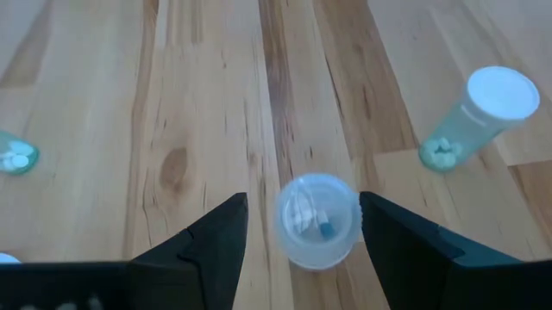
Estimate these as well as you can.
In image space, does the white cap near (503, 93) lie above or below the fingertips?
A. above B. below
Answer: A
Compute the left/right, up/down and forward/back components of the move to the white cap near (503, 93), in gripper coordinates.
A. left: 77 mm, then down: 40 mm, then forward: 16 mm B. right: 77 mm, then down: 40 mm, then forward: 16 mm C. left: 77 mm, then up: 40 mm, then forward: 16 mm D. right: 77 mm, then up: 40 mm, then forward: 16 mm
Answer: D
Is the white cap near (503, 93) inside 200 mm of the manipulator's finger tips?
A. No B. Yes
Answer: B
